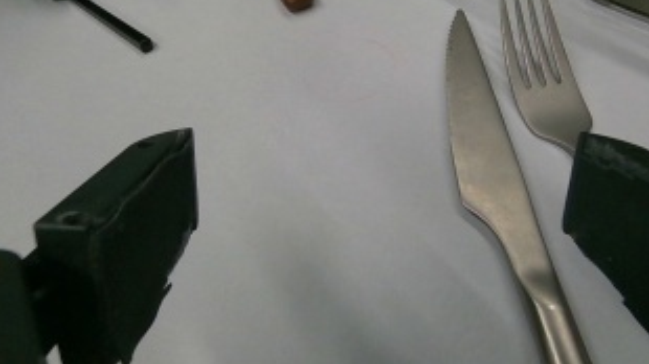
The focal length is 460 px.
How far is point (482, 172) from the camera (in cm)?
15.2
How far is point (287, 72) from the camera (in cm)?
19.5
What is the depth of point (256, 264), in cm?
13.9
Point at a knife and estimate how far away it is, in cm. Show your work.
Position in the image: (493, 170)
Opposite edges: (466, 209), (526, 188)
Size in pixels = sqrt((526 - 466)**2 + (209 - 188)**2) = 64 px
Real size ~ 2.1 cm
Depth = focal length * real size / size in pixels = 460 * 2.1 / 64 = 15.1 cm
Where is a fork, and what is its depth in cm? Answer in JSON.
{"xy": [543, 82], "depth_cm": 17.8}
